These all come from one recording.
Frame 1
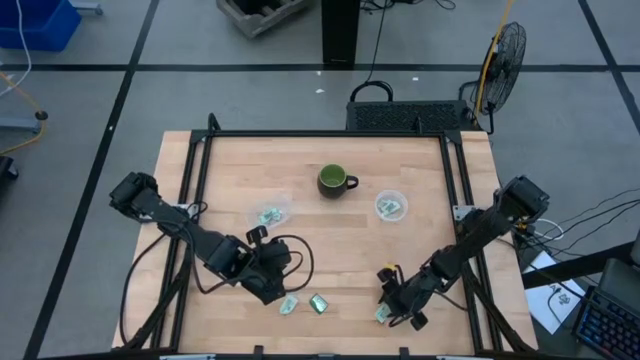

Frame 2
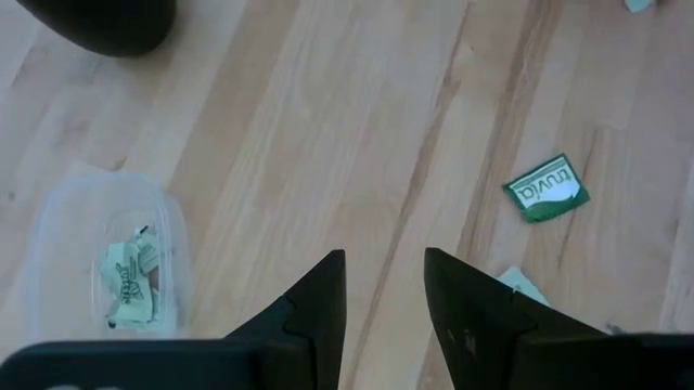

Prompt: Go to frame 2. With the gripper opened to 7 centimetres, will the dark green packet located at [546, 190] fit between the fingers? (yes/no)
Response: Yes.

